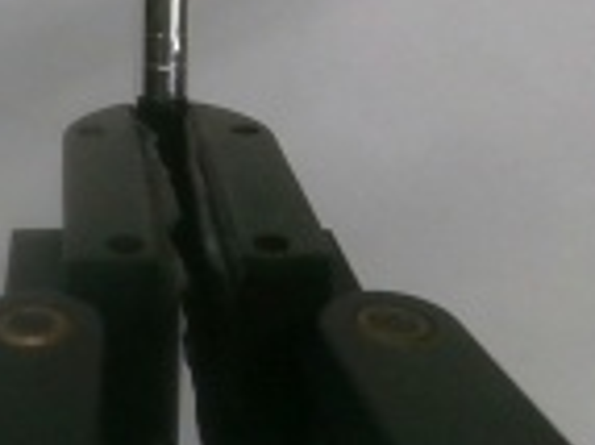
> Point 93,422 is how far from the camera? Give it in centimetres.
6.2cm
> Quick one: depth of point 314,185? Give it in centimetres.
16.0cm
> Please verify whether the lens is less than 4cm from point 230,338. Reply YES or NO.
NO
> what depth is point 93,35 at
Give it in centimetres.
14.7cm
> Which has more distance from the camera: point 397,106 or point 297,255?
point 397,106
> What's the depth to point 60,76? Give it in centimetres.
14.5cm
